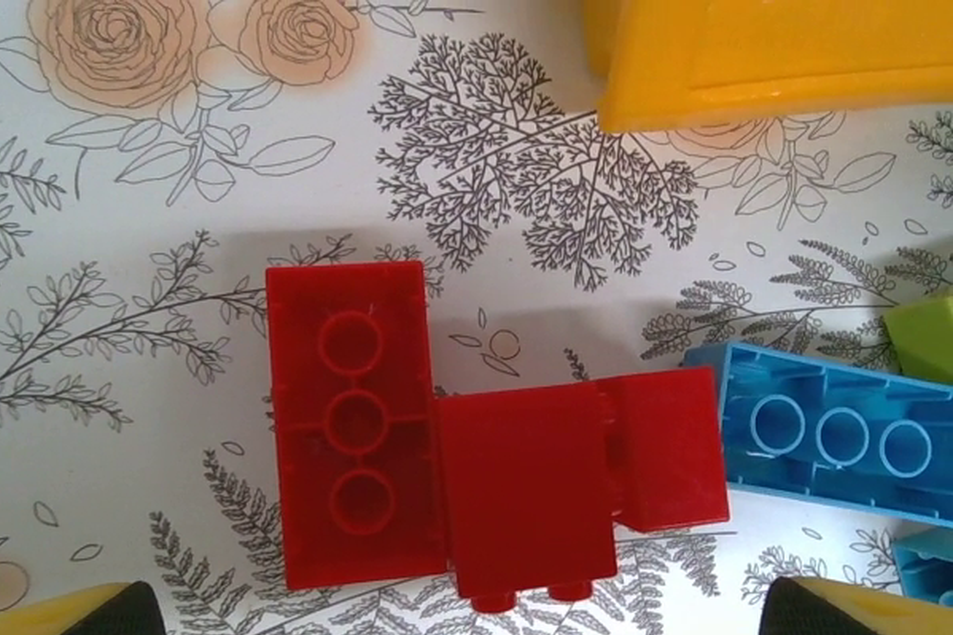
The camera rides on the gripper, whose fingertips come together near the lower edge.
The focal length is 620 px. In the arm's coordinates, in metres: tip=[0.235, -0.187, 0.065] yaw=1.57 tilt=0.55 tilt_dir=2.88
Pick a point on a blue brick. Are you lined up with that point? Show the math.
Blue brick: at (834, 430)
Spot straight below the gripper: (440, 574)
Offset right in the image: about 0.093 m
Offset up in the image: about 0.026 m
Image right, in the arm's axes = (cos(yaw), sin(yaw)) = (cos(1.57), sin(1.57)) = (0.001, 1.000)
Image up, in the arm's axes = (-sin(yaw), cos(yaw)) = (-1.000, 0.001)
Move = offset right * image right + offset up * image up = 0.093 * (0.001, 1.000) + 0.026 * (-1.000, 0.001) = (-0.026, 0.093) m
Target = tip + move = (0.235, -0.187) + (-0.026, 0.093) = (0.209, -0.094) m
Length of the move = sqrt((-0.026)^2 + 0.093^2) = 0.097 m
Lined up (within 0.02 m)? 0.097 >= 0.02, so no
